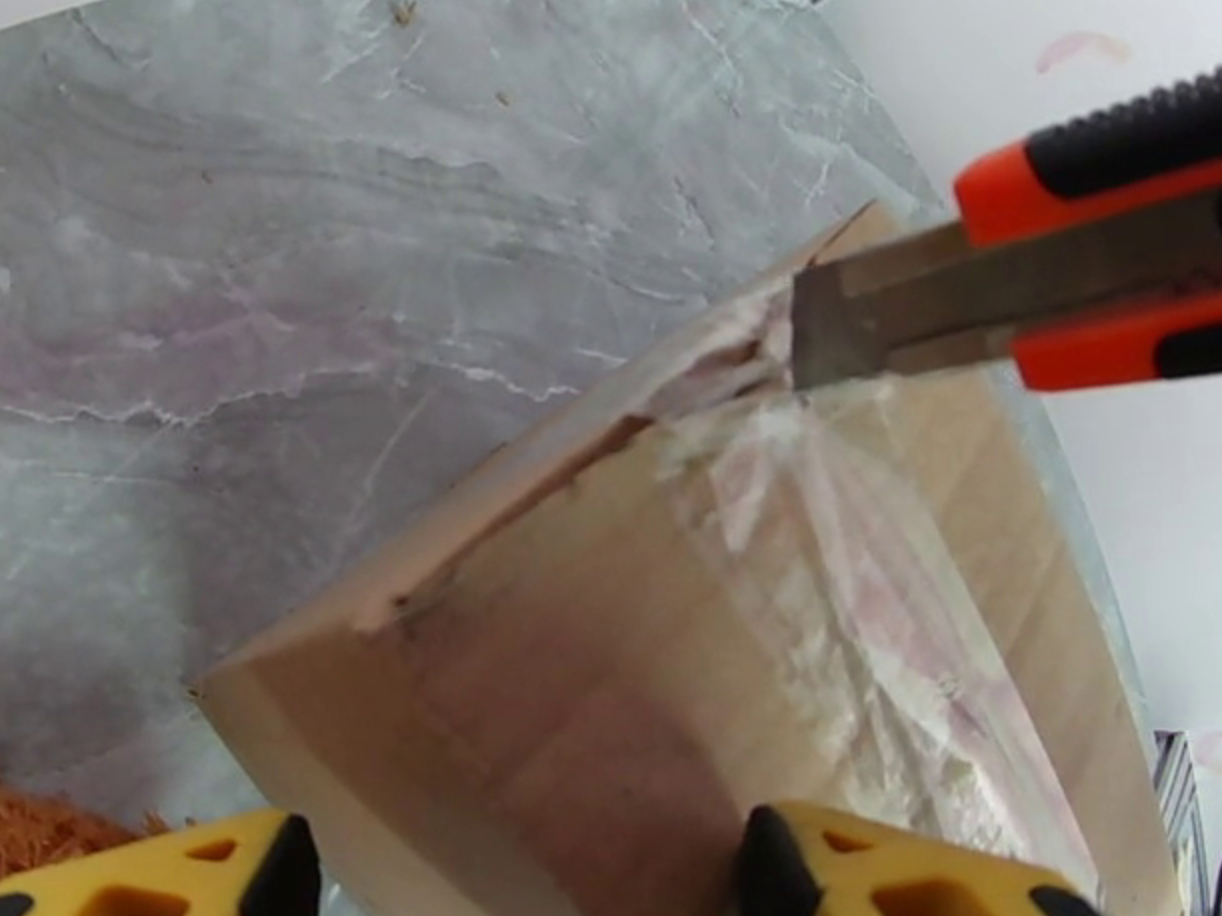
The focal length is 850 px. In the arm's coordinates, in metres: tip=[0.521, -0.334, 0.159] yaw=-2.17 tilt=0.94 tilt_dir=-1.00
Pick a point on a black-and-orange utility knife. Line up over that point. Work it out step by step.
Black-and-orange utility knife: pixel (1155, 225)
Going straight down, the gripper lands at: (554, 842)
Error right in the image ≈ 0.032 m
Error up in the image ≈ 0.057 m
Image right, in the arm's axes = (cos(yaw), sin(yaw)) = (cos(-2.17), sin(-2.17)) = (-0.564, -0.826)
Image up, in the arm's axes = (-sin(yaw), cos(yaw)) = (0.826, -0.564)
Move = error right × image right + error up × image up = 0.032 × (-0.564, -0.826) + 0.057 × (0.826, -0.564) = (0.029, -0.059) m
New position = tip + move = (0.521, -0.334) + (0.029, -0.059) = (0.550, -0.393) m
Length of the move = √(0.029² + (-0.059)²) = 0.066 m
Lined up to begin with (within 0.02 m)? 0.066 ≥ 0.02, so no
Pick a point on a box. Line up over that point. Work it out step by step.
Box: pixel (715, 685)
Going straight down, the gripper lands at: (554, 842)
Error right in the image ≈ 0.017 m
Error up in the image ≈ 0.019 m
Image right, in the arm's axes = (cos(yaw), sin(yaw)) = (cos(-2.17), sin(-2.17)) = (-0.564, -0.826)
Image up, in the arm's axes = (-sin(yaw), cos(yaw)) = (0.826, -0.564)
Move = error right × image right + error up × image up = 0.017 × (-0.564, -0.826) + 0.019 × (0.826, -0.564) = (0.006, -0.025) m
New position = tip + move = (0.521, -0.334) + (0.006, -0.025) = (0.527, -0.359) m
Length of the move = √(0.006² + (-0.025)²) = 0.026 m
Lined up to begin with (within 0.02 m)? 0.026 ≥ 0.02, so no
